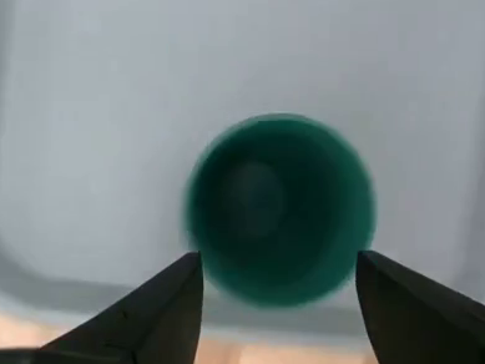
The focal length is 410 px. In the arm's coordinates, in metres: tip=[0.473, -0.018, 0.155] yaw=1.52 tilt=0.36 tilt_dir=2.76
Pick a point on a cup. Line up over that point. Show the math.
Cup: pixel (278, 208)
Where the gripper would land: (231, 227)
Gap right in the image ≈ 0.030 m
Gap up in the image ≈ 0.012 m
Image right, in the arm's axes = (cos(yaw), sin(yaw)) = (cos(1.52), sin(1.52)) = (0.051, 0.999)
Image up, in the arm's axes = (-sin(yaw), cos(yaw)) = (-0.999, 0.051)
Move = gap right × image right + gap up × image up = 0.030 × (0.051, 0.999) + 0.012 × (-0.999, 0.051) = (-0.010, 0.031) m
New position = tip + move = (0.473, -0.018) + (-0.010, 0.031) = (0.463, 0.013) m
Length of the move = √((-0.010)² + 0.031²) = 0.033 m
Lined up to begin with (within 0.02 m)? 0.033 ≥ 0.02, so no
